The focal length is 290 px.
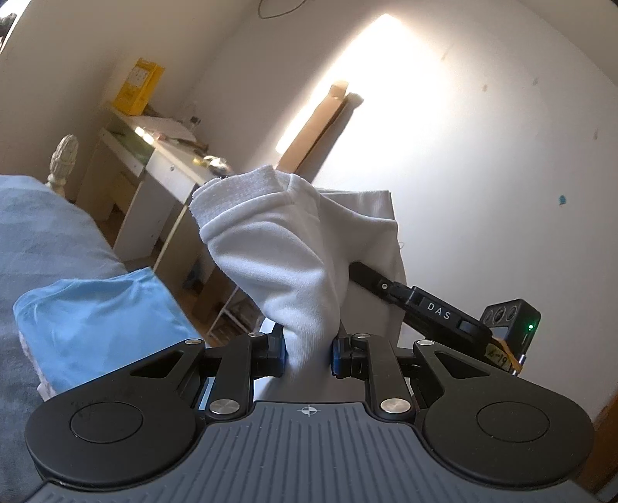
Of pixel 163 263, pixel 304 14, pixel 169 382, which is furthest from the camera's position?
pixel 304 14

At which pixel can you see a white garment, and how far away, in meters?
(278,247), 0.136 meters

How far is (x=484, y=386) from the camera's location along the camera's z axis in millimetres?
63

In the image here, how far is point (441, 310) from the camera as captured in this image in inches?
8.50

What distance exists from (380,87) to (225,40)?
102.6 centimetres

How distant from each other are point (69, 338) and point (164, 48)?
63.83 inches

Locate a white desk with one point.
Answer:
(162, 170)

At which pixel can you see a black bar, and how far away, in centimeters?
(417,301), 22.7 centimeters

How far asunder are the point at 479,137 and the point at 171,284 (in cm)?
166.8

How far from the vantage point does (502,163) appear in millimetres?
1144

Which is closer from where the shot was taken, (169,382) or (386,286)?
(169,382)

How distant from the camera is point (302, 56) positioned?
4.334 feet

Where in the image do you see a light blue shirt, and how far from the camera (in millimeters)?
[99, 324], 244 millimeters

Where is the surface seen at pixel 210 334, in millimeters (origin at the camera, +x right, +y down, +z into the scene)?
(-515, 410, 1409)

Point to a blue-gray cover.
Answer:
(43, 231)

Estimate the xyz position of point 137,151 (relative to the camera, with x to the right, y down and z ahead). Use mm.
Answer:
(-758, -457, 1057)

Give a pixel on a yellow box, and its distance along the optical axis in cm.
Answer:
(140, 88), 101.4 cm

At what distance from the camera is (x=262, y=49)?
53.61 inches

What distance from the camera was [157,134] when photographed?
1035 millimetres

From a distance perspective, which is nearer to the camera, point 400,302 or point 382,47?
point 400,302

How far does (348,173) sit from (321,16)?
3.297 feet

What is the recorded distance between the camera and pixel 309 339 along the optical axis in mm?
120

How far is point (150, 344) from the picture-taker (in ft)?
0.914
